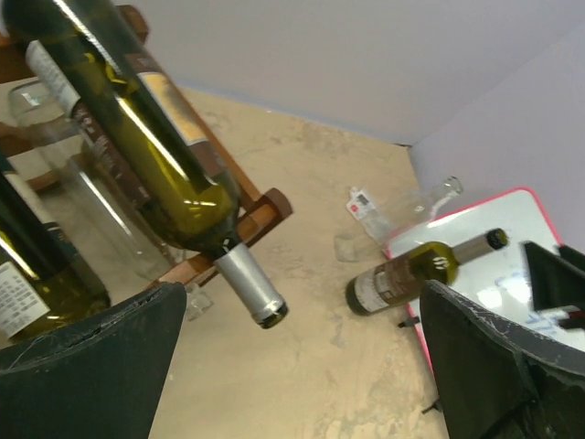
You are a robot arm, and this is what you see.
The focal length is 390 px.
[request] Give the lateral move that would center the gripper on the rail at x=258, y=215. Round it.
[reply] Looks like 2 inches to the left.
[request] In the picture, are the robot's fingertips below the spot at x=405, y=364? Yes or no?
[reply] No.
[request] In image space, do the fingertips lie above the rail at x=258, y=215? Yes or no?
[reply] No.
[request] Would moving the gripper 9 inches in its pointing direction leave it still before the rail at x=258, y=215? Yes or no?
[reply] No.
